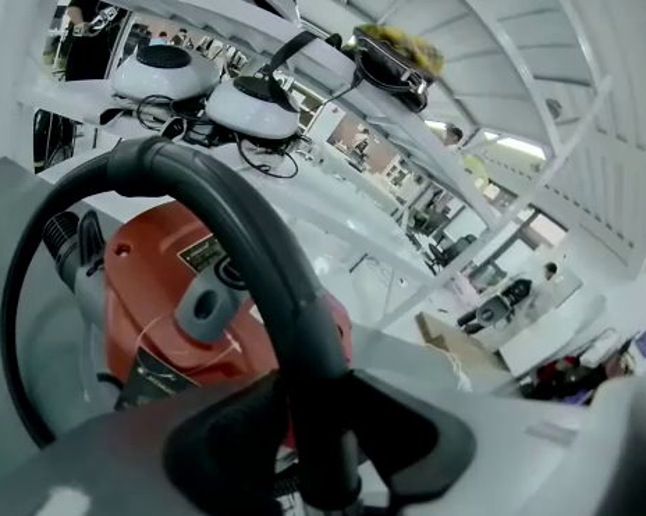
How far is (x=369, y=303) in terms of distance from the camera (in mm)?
1368

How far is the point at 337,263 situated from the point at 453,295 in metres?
3.277

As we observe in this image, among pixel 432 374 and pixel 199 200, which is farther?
pixel 432 374

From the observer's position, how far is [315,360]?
3.31 inches

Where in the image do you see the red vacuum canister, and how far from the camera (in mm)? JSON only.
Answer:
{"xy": [163, 316], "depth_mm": 110}

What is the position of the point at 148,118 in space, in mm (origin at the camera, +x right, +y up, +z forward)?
(-489, 405, 423)

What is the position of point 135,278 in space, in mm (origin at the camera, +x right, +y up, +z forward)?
(-128, -13, 112)

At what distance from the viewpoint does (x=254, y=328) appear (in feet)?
0.495

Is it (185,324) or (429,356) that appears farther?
(429,356)

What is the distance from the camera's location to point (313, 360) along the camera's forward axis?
84mm

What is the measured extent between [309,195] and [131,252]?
0.628m

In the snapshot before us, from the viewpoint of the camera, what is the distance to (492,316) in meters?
2.326

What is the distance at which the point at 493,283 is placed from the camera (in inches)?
137.44

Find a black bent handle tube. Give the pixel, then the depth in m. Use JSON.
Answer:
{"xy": [268, 259], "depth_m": 0.086}

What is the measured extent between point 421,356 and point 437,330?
3.381 feet

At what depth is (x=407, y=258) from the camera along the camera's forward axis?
85.2cm

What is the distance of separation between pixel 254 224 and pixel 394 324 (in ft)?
6.230

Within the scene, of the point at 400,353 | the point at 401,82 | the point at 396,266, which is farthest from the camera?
the point at 400,353

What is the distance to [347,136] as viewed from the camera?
4769mm
